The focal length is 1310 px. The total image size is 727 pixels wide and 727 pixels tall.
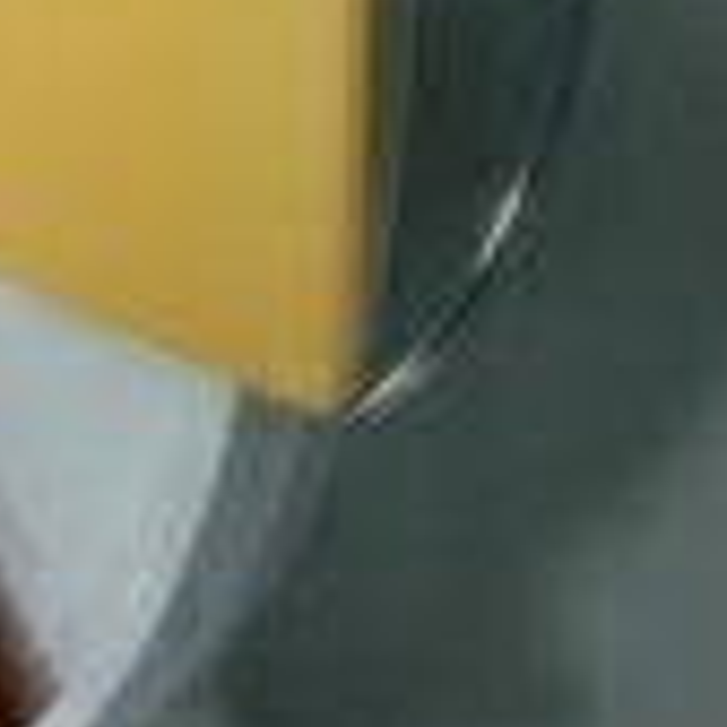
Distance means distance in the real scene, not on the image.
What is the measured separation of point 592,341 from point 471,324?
2.2cm

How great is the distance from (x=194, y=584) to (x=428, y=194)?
8.6 centimetres

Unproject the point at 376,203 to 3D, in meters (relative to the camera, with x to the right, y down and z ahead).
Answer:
(0.001, -0.013, 0.105)

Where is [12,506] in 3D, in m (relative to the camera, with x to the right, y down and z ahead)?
(-0.041, 0.017, 0.156)

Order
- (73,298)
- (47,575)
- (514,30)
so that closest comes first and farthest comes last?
1. (73,298)
2. (47,575)
3. (514,30)

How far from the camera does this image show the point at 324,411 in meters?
0.109

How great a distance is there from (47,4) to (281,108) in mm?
28

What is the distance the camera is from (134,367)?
0.449 feet

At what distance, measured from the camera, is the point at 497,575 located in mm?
231

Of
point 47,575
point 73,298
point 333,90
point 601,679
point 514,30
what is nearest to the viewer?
point 333,90

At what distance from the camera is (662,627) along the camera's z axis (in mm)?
213

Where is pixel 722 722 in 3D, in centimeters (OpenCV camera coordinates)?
(5.9, 5.9, 21.1)

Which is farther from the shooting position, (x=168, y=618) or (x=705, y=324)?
(x=705, y=324)

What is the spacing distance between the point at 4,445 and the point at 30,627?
25 mm

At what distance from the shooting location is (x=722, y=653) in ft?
0.682

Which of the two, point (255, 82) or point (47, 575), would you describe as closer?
point (255, 82)

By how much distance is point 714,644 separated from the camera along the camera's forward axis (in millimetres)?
208

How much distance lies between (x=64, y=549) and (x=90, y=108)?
0.058 metres

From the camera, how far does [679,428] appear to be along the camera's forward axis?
20.1 cm

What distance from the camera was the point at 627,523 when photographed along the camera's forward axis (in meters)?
0.211

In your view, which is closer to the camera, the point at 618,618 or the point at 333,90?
the point at 333,90

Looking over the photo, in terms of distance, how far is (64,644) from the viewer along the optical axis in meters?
0.160

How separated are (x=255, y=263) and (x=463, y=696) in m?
0.155
